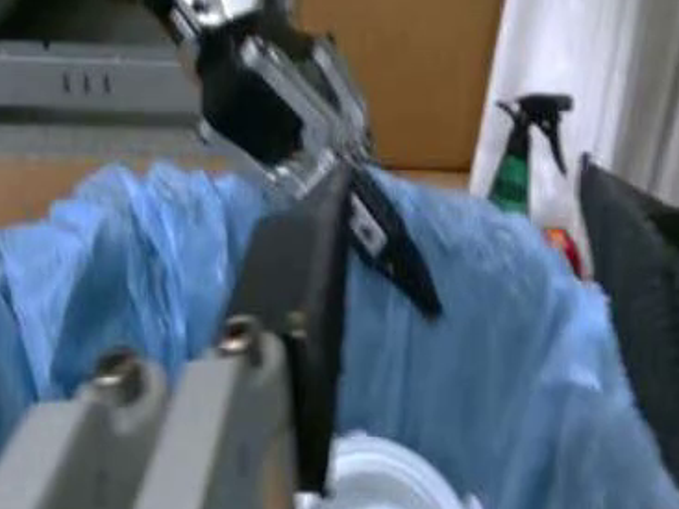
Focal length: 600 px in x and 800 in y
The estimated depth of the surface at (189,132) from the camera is 42.3 inches.
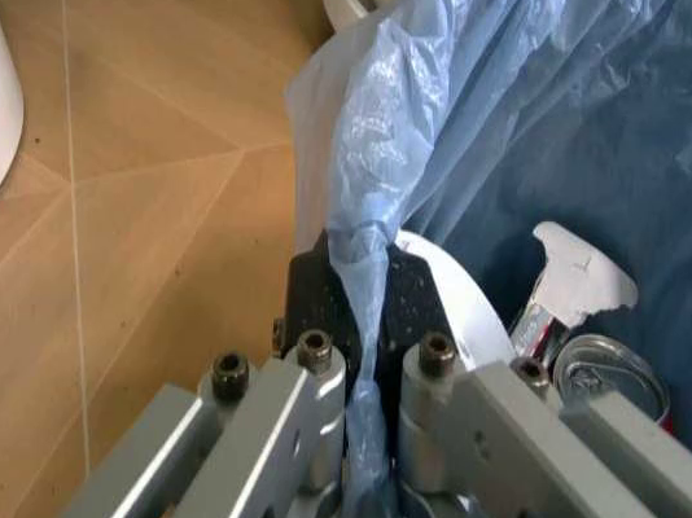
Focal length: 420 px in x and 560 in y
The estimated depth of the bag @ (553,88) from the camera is 6.8 inches.
